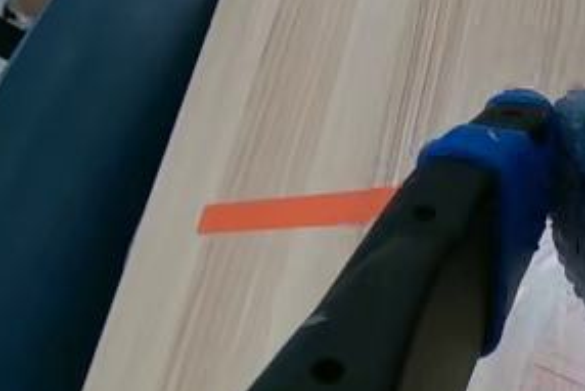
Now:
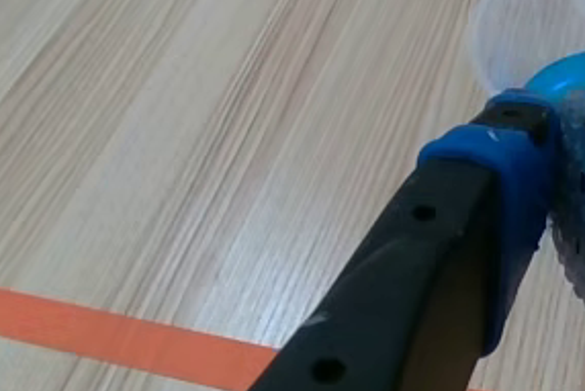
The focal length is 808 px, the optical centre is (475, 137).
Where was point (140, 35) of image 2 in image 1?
out of view
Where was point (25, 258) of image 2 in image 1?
[307, 170]
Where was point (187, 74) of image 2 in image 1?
[379, 3]
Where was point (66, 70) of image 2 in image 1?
[294, 32]
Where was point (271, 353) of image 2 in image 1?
hidden
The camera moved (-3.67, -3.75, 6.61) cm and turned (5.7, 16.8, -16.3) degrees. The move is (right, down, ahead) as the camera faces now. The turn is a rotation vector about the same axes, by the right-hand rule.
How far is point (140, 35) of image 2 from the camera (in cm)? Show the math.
Same point in image 1: out of view, so can't triangulate
Estimated depth ≈ 44.0 cm
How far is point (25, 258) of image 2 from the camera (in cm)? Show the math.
Same point in image 1: (307, 170)
Lens distortion: small
With the camera's turn undone = (307, 170) rotated by (-5.7, -16.8, 16.3) degrees = (21, 168)
Parallax in y = 168 − 258 = -90 px
Pixels from centre = 168 − 137 = 31 px
Depth = (focal length × move down − pixels from centre × move ahead) ÷ parallax = (808 × (-3.75) − 31 × 6.61) ÷ (-90) = (-3030 − 204.91) ÷ (-90) = -3234.91 ÷ (-90) = 35.9 cm
